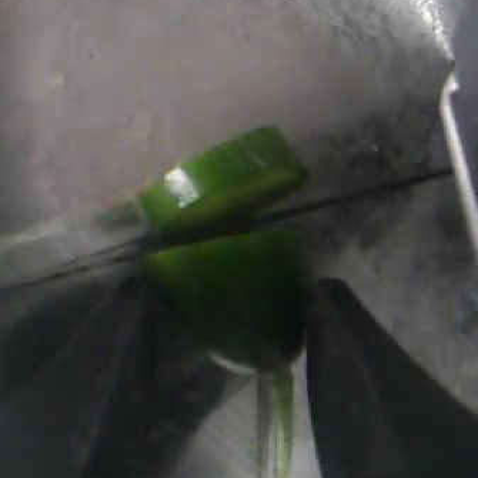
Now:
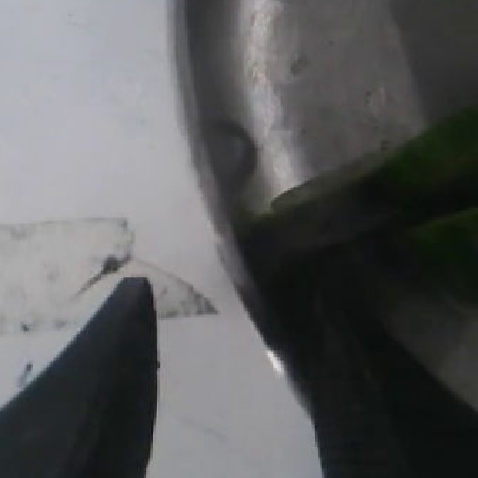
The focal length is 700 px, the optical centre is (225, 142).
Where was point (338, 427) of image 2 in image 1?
on the gripper
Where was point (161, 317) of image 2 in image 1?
out of view
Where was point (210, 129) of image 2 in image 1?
out of view
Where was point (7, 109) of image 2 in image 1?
out of view
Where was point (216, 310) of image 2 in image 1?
out of view
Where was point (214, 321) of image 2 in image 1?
out of view
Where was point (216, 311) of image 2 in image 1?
out of view
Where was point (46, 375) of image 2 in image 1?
on the gripper
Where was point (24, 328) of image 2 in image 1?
out of view
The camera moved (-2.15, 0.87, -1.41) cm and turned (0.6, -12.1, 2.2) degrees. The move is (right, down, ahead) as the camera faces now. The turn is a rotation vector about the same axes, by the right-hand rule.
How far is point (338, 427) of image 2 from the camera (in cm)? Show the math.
Same point in image 1: it moves with the camera, so can't triangulate
Estimated depth: about 9.5 cm
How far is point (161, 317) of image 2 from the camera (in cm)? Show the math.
Same point in image 1: out of view, so can't triangulate
Estimated depth: about 13.5 cm
